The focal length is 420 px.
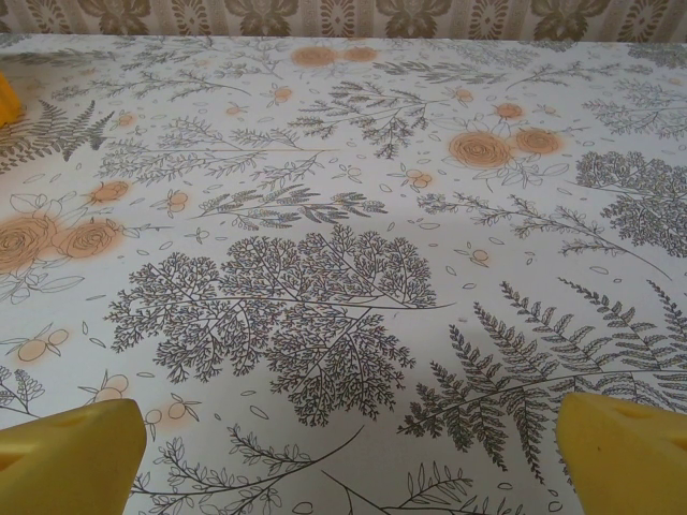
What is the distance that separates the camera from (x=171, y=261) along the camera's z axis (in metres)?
0.218

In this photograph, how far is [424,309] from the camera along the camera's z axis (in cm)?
19.7

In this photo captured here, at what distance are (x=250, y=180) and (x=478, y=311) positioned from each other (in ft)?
0.507

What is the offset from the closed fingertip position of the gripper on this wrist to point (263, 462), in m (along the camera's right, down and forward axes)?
(-0.032, 0.041, 0.061)

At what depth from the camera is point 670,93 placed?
0.320m

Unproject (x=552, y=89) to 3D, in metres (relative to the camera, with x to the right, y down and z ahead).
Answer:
(0.162, -0.132, 0.326)

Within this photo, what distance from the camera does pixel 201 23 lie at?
40.2 centimetres

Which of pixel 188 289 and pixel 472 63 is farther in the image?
pixel 472 63

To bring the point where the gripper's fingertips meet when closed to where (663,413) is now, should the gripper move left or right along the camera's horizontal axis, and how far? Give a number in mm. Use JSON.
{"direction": "right", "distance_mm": 58}

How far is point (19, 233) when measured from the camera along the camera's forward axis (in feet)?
0.764

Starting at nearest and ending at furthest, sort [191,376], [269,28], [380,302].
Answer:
[191,376]
[380,302]
[269,28]

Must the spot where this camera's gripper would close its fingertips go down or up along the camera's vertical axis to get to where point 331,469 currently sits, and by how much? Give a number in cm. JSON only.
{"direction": "down", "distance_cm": 4.2}

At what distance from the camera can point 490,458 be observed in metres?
0.154

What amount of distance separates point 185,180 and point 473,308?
0.612ft

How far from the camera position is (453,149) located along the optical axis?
0.909 feet

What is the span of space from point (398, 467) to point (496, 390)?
51 mm

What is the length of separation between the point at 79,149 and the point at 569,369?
320mm

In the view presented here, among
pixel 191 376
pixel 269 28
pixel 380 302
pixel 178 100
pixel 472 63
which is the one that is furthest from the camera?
pixel 269 28

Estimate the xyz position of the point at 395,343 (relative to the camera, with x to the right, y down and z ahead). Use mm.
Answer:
(22, 38, 186)

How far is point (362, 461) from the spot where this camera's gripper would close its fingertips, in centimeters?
7.3

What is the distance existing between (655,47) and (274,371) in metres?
0.433

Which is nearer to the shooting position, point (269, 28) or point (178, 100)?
point (178, 100)

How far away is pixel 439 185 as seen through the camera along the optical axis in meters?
0.254

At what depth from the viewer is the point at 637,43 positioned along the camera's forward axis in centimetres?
37.6

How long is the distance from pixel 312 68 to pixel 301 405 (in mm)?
286

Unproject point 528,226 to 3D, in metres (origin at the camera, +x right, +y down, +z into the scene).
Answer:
(0.101, -0.017, 0.231)

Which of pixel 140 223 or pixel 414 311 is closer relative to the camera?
pixel 414 311
